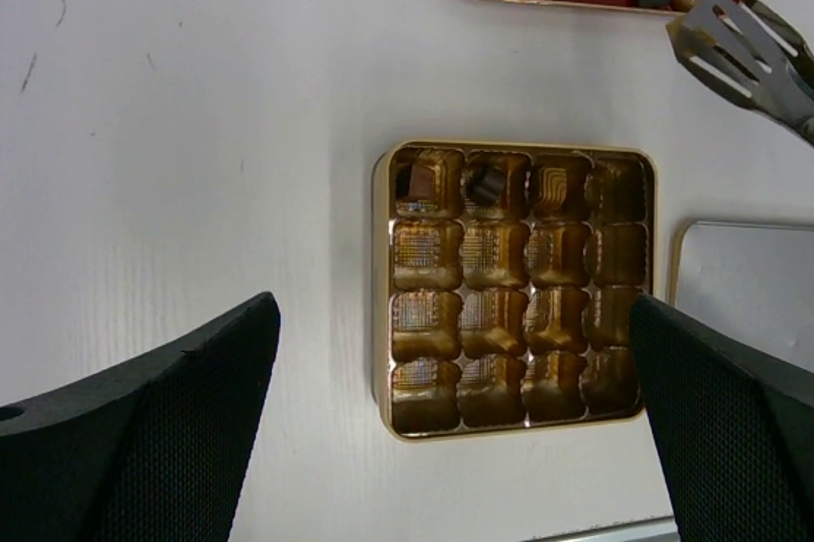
The approach depth from the fingertips to the gold box at <516, 288> is about 14.3 cm.
The TCP must translate sideways to align with the gold box at <516, 288>, by 3.9 cm to the right.
